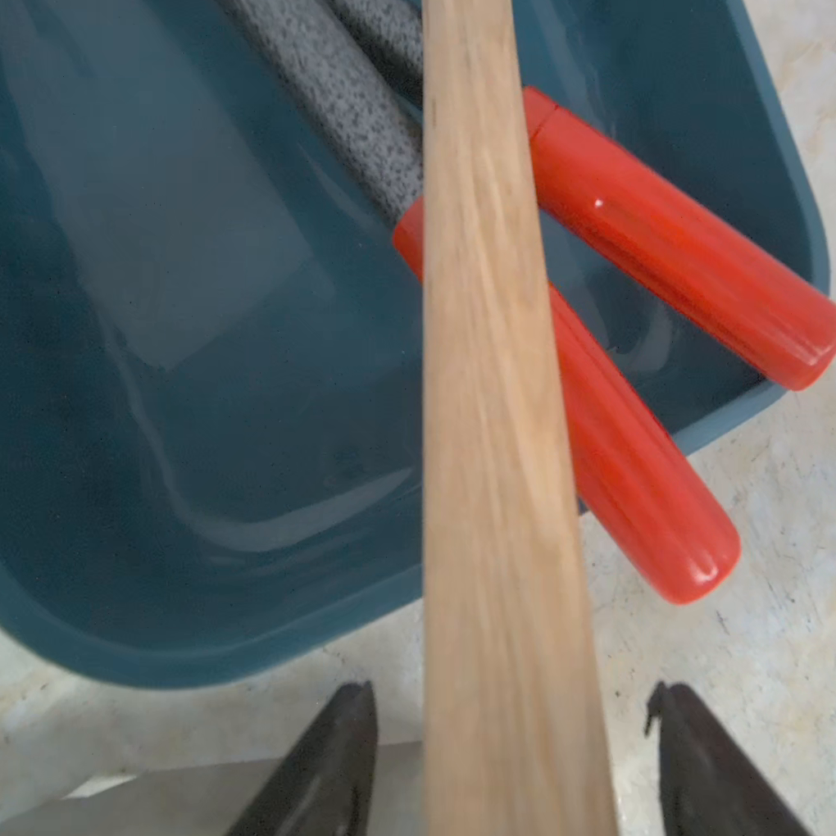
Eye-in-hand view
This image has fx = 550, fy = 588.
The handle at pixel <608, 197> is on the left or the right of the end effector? Right.
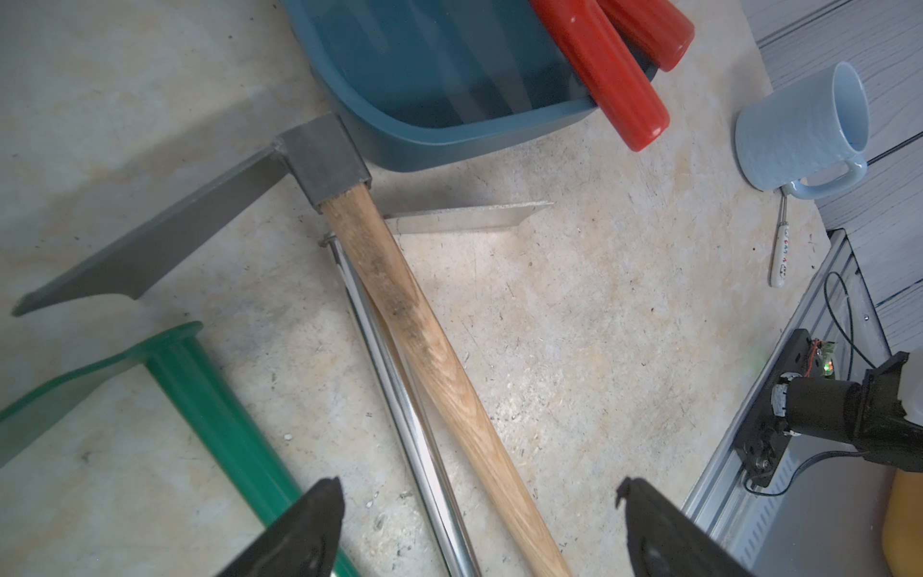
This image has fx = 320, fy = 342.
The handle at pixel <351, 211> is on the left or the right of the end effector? Left.
